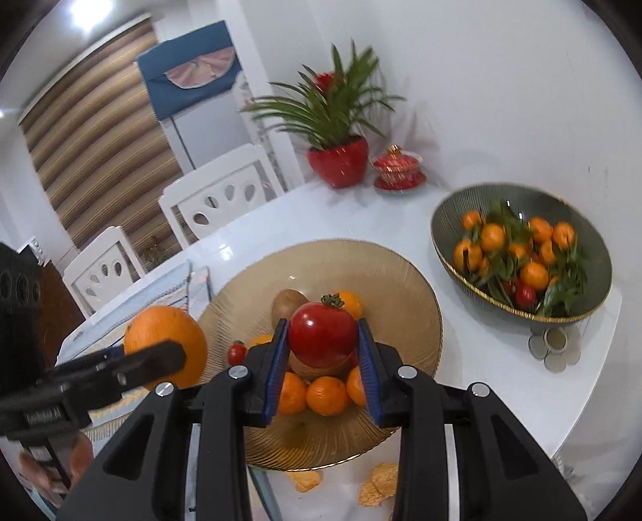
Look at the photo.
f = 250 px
narrower than 70 millimetres, the red plant pot? Format: JSON

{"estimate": false}

Length of the straight line joining the dark green bowl at (529, 201) and the small red tomato at (237, 351) (millimetres)? A rough figure will do. Format: JSON

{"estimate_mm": 485}

Which one is closer up, the red plant pot or the red potted plant? Format: JSON

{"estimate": "red potted plant"}

